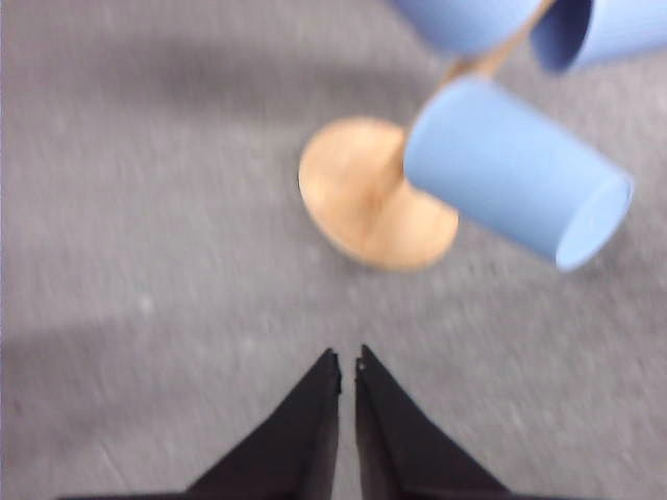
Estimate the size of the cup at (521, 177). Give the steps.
Actual size ≈ 12.6 cm
Edges: (421, 113), (611, 235)
Apparent size = √((611 - 421)² + (235 - 113)²) = 226 px
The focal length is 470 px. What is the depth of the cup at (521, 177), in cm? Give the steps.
Distance from the camera = focal length · actual size / apparent size = 470 · 12.6 / 226 = 26.2 cm
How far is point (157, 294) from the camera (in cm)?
31.2
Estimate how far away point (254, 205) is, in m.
0.37
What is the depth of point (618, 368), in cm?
42.8
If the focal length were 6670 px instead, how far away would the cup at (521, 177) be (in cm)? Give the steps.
Distance from the camera = focal length · actual size / apparent size = 6670 · 12.6 / 226 = 371.9 cm
